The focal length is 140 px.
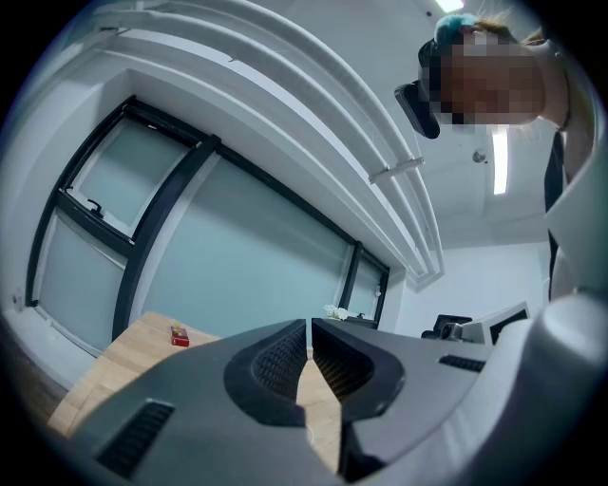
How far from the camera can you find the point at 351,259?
4.871 feet

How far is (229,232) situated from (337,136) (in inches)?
35.47

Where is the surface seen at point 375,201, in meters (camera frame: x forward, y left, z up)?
(1.174, -0.626, 0.387)

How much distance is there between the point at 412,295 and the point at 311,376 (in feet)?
8.345

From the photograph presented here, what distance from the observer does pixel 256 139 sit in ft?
2.305

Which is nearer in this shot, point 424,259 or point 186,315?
point 186,315

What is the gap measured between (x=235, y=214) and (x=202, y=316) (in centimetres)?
67.3

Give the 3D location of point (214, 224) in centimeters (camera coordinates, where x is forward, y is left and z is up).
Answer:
(79.5, 56.6, 12.7)

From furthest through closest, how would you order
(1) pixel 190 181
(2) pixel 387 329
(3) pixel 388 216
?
(2) pixel 387 329, (3) pixel 388 216, (1) pixel 190 181

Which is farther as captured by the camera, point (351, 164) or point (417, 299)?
point (417, 299)

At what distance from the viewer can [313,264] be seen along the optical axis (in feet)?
4.023

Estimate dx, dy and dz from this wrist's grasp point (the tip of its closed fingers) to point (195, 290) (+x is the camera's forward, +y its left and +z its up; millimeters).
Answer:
(586, 654, -217)

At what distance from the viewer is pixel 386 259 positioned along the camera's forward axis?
1.766m

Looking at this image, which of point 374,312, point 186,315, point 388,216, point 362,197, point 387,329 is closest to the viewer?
point 186,315

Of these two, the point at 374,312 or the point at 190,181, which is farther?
the point at 374,312

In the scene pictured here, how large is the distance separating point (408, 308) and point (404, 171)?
2144 mm

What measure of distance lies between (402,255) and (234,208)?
202.9 centimetres

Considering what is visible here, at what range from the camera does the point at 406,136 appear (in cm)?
129.7

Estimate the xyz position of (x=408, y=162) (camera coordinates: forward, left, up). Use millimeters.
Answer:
(704, -637, 512)

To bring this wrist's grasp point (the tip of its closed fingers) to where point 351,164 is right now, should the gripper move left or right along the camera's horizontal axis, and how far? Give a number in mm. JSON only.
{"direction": "right", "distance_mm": 321}

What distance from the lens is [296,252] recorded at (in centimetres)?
113.5

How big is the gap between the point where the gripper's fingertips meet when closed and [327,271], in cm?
123.6

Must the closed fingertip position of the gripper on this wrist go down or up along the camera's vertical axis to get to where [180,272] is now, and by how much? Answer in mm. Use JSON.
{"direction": "down", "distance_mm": 107}

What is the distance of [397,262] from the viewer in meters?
1.721

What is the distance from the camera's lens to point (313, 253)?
4.044ft

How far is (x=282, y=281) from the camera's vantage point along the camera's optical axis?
40.96 inches

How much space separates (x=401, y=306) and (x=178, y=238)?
2.389 meters
